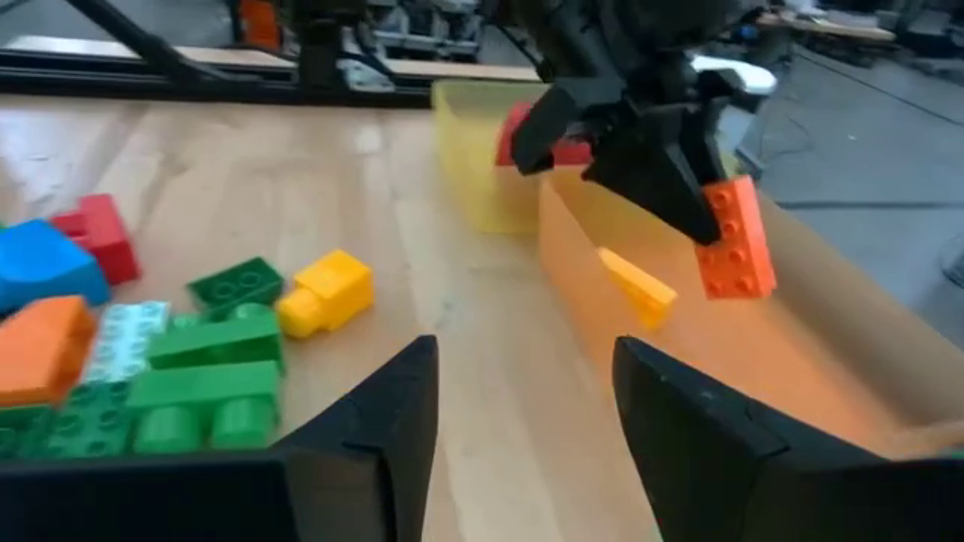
If someone named the wrong side of the small blue brick at pixel (48, 270) for the orange brick at pixel (738, 273) from the camera's view, which side would the error say: left or right?
(A) right
(B) left
(B)
Which way does the yellow brick at pixel (651, 294) travel if it's shoved inward, toward the photo's middle, left or right?
(A) right
(B) left
(B)
Suppose someone rolled the yellow brick at pixel (651, 294) directly at the small blue brick at pixel (48, 270). Would it head toward the left or right of the photo?
(A) right
(B) left
(B)
